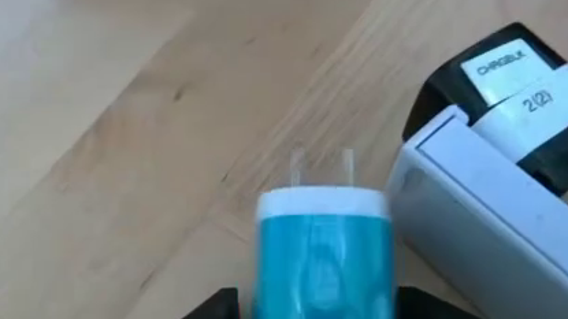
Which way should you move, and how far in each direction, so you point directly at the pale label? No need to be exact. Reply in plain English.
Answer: Roughly 2 inches to the right and 2 inches up.
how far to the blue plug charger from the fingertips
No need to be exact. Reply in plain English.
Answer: Something like 1 inch.
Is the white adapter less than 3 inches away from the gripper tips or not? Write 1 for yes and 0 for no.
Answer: 1
